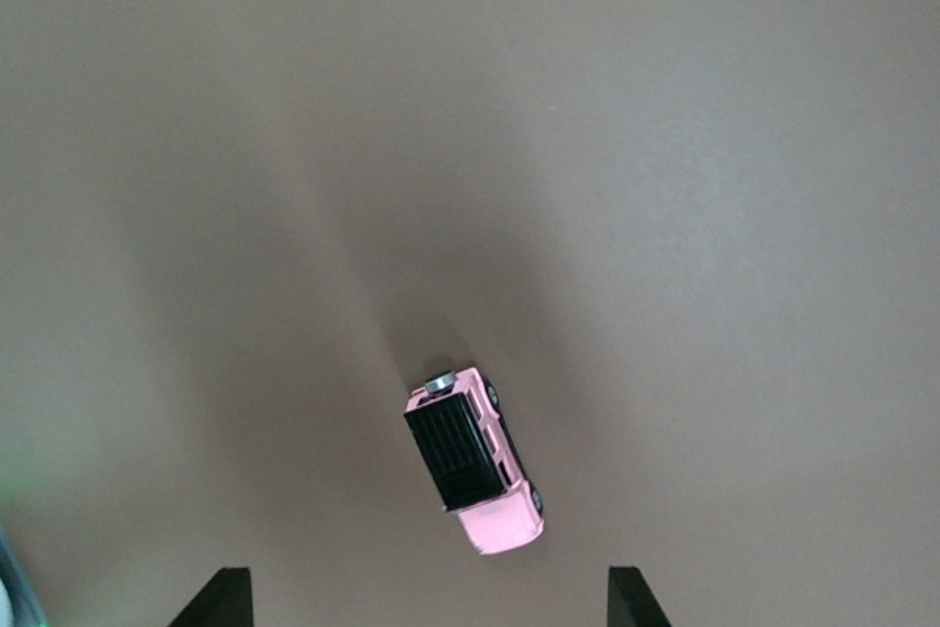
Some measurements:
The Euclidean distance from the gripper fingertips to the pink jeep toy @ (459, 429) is 21 cm.
